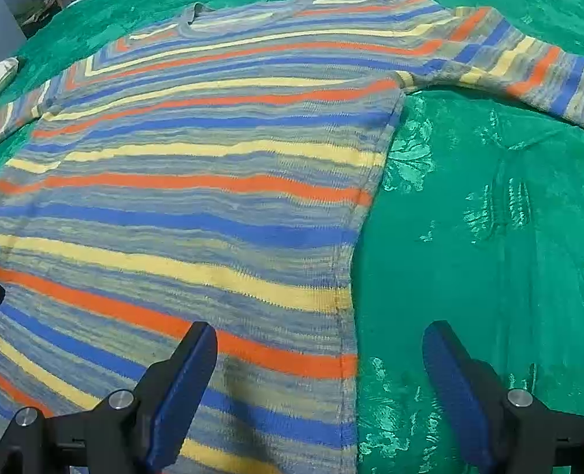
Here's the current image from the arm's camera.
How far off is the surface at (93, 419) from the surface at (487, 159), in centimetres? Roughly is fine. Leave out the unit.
20
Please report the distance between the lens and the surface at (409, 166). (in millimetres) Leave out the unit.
175
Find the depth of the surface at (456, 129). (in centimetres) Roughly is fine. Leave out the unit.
18
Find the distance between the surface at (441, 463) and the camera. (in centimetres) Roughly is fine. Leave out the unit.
10
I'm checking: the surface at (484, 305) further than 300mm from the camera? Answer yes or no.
no
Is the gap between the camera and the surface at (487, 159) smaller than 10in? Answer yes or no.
yes
